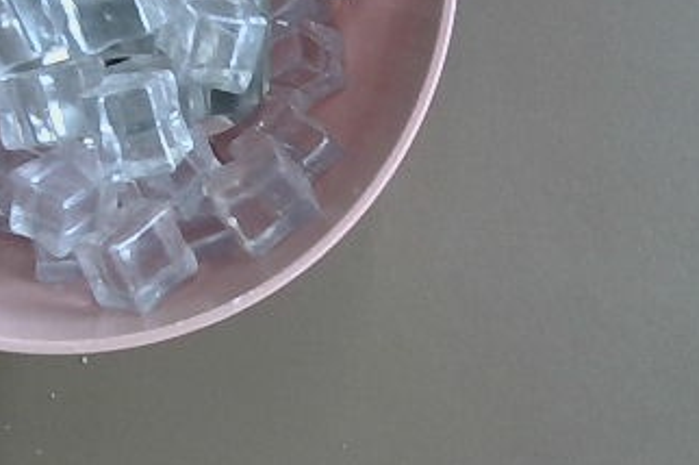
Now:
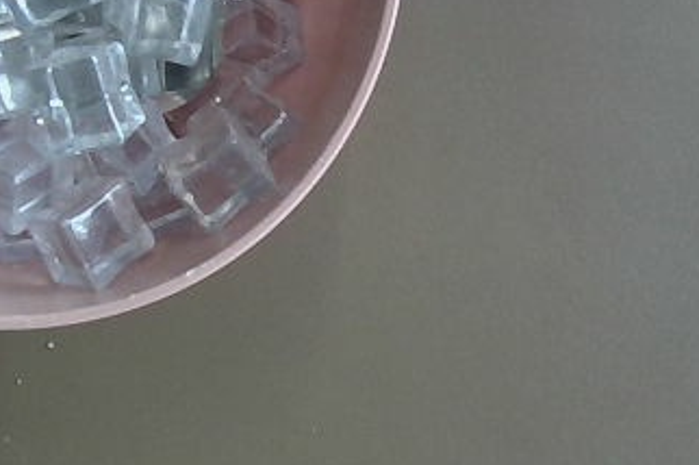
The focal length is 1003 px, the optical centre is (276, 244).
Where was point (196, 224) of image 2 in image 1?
[239, 248]
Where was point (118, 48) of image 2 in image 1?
[169, 77]
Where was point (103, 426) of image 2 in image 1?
[135, 442]
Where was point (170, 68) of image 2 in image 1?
[217, 94]
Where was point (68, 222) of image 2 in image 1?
[115, 247]
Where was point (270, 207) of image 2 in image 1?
[318, 235]
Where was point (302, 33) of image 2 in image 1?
[345, 57]
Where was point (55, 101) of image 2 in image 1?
[105, 127]
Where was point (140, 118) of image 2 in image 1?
[187, 144]
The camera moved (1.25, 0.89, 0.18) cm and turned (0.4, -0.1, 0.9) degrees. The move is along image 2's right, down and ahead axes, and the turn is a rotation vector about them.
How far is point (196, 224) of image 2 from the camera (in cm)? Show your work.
Same point in image 1: (239, 248)
Lens distortion: small
Without the rotation = (239, 248) rotated by (-0.4, 0.1, -0.9) degrees = (241, 256)
Shift in x = 241 - 196 = 45 px
Pixels from centre = 241 - 276 = -35 px
Depth = (focal length × move right - pixels from centre × move ahead) / shift = (1003 × 1.25 - (-35) × 0.18) / 45 = (1253.75 - (-6.3)) / 45 = 1260.05 / 45 = 28.0 cm
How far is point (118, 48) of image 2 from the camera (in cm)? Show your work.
Same point in image 1: (169, 77)
Lens distortion: small
Without the rotation = (169, 77) rotated by (-0.4, 0.1, -0.9) degrees = (168, 86)
Shift in x = 168 - 118 = 50 px
Pixels from centre = 168 - 276 = -108 px
Depth = (focal length × move right - pixels from centre × move ahead) / shift = (1003 × 1.25 - (-108) × 0.18) / 50 = (1253.75 - (-19.44)) / 50 = 1273.19 / 50 = 25.5 cm
